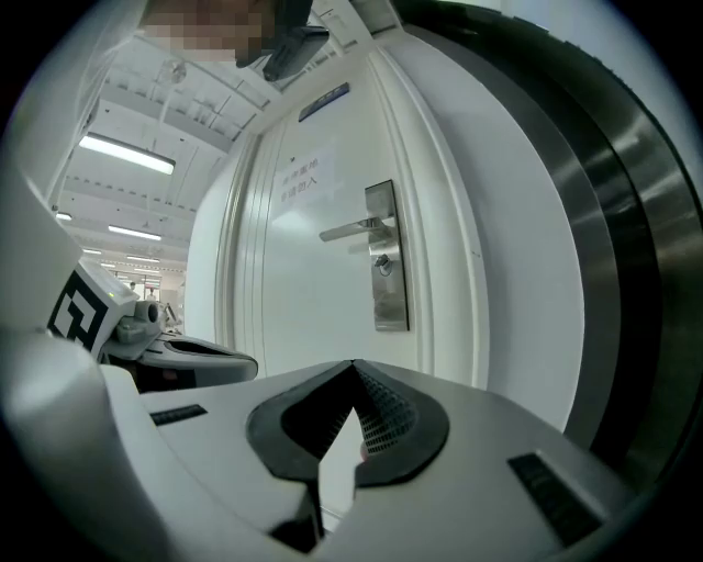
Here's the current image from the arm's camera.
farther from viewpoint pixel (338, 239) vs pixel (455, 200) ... pixel (338, 239)
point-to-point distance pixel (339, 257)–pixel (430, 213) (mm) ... 221
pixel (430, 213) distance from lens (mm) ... 257
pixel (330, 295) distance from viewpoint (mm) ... 398
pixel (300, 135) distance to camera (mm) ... 570
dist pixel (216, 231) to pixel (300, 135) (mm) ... 750
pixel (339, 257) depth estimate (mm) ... 395
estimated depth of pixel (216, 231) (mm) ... 839
